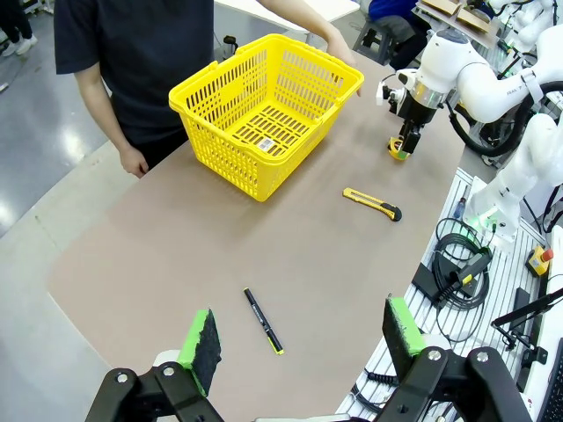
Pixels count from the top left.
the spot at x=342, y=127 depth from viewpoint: 0.818 metres
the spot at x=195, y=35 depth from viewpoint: 0.667 metres
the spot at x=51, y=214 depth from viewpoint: 1.490 metres
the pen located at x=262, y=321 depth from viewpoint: 0.539 metres
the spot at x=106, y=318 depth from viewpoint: 0.502 metres
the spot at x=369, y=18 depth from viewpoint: 2.226 metres
